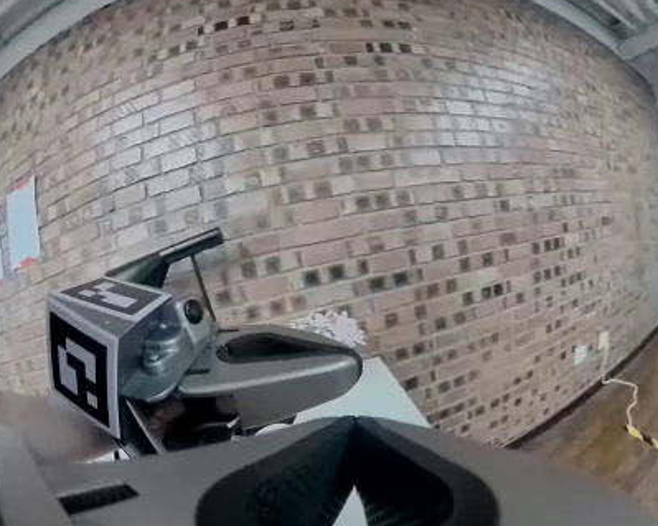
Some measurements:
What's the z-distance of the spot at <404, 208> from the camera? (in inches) about 28.8 inches
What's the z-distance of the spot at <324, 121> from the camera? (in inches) about 27.6 inches
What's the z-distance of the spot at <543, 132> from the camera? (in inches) about 30.7 inches
